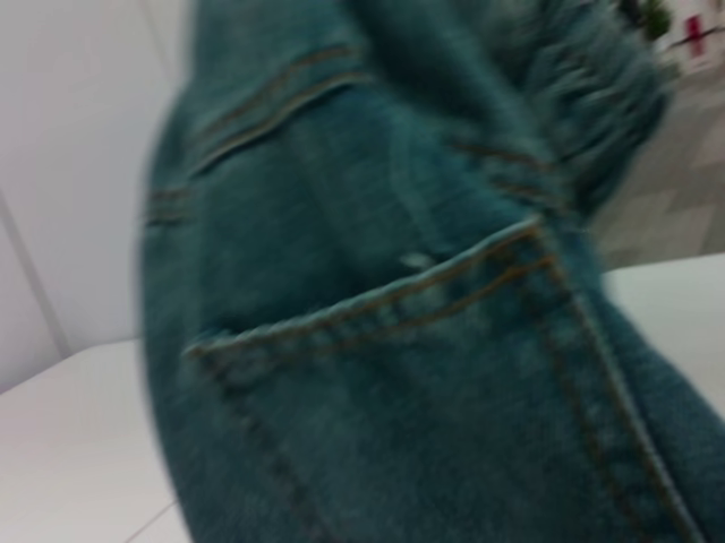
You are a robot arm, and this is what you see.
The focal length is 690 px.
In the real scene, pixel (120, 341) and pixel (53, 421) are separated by 10.2 inches, point to point.
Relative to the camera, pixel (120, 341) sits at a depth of 39.8 inches.
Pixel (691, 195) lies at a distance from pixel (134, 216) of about 101.0 inches.
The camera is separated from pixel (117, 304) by 38.7 inches.
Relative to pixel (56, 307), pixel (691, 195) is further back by 71.1 inches.
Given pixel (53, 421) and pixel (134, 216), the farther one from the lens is pixel (134, 216).
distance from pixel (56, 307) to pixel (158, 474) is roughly 24.0 inches
